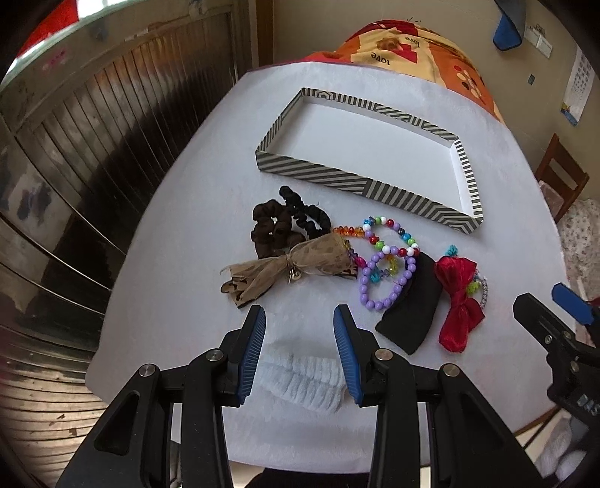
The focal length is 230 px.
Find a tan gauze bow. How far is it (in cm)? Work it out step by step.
Position in the image: (323, 255)
Endpoints: (220, 287), (347, 254)
Size in pixels = sqrt((347 - 220)**2 + (287 - 254)**2) = 131 px
True size ~ 13.0 cm
Distance from the camera = focal length * true size / size in pixels = 230 * 13.0 / 131 = 22.8 cm
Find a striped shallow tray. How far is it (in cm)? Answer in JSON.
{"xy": [311, 172], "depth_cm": 28.2}
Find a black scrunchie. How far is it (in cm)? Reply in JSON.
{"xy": [294, 205], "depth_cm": 24.2}
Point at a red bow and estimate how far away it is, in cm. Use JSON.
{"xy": [455, 273], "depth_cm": 21.3}
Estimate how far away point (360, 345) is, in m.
0.084
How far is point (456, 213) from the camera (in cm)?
25.3
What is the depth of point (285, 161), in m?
0.278
